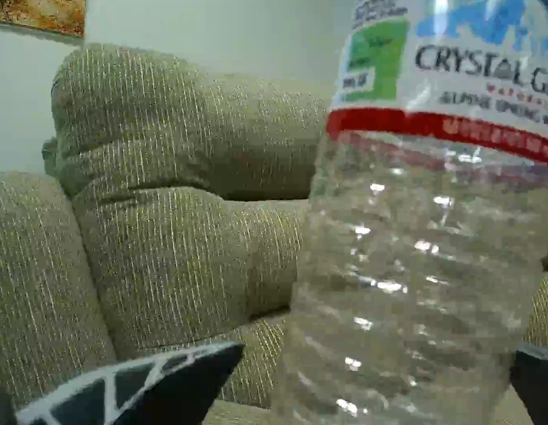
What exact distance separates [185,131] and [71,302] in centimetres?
29.2

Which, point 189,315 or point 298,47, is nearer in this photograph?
point 189,315

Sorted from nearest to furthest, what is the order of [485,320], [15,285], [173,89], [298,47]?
[485,320]
[15,285]
[173,89]
[298,47]

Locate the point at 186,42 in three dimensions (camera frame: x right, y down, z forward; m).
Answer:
(-0.253, -0.476, 1.162)

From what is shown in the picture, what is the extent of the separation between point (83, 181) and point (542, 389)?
25.53 inches

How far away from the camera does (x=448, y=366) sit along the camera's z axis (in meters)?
0.077

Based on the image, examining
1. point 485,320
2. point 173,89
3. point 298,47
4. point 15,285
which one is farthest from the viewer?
point 298,47

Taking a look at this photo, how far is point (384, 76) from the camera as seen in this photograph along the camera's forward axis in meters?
0.082

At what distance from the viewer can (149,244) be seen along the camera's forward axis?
580 millimetres

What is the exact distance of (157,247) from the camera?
0.579 metres

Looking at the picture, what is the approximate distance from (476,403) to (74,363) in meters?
0.578

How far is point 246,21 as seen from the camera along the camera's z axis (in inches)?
52.86

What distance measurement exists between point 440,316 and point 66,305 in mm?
593

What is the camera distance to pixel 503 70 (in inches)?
2.82

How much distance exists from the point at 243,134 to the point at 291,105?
128 mm

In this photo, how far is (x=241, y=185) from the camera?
2.309ft

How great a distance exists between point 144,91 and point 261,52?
870 mm

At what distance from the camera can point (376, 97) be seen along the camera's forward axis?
0.272 feet

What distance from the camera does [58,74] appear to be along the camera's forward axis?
2.085 feet

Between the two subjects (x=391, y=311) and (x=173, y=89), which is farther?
(x=173, y=89)

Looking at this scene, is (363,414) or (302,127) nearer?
(363,414)

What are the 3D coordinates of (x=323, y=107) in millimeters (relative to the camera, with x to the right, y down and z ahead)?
(94, -212, 796)

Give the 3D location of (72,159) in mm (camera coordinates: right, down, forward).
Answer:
(-304, -80, 630)
